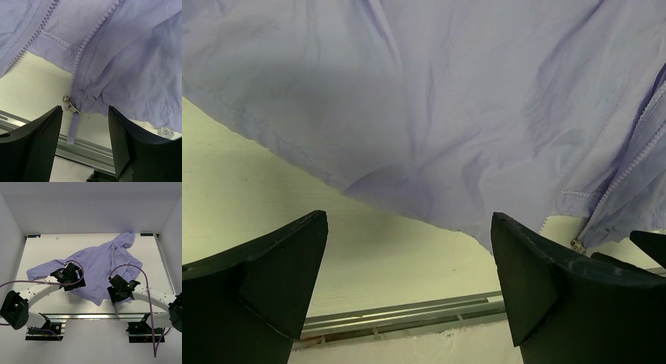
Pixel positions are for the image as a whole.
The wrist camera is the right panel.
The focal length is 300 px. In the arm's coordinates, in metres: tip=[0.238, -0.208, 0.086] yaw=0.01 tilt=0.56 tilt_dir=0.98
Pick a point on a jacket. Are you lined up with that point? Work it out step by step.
Jacket: pixel (432, 99)
Spot straight below the gripper: (377, 167)
Gap right in the image ≈ 0.040 m
Gap up in the image ≈ 0.046 m
Image right, in the arm's axes = (cos(yaw), sin(yaw)) = (cos(0.01), sin(0.01)) = (1.000, 0.010)
Image up, in the arm's axes = (-sin(yaw), cos(yaw)) = (-0.010, 1.000)
Move = gap right * image right + gap up * image up = 0.040 * (1.000, 0.010) + 0.046 * (-0.010, 1.000) = (0.040, 0.046) m
Target = tip + move = (0.238, -0.208) + (0.040, 0.046) = (0.278, -0.162) m
Distance to move = sqrt(0.040^2 + 0.046^2) = 0.061 m
Lined up (within 0.02 m)? 0.061 >= 0.02, so no
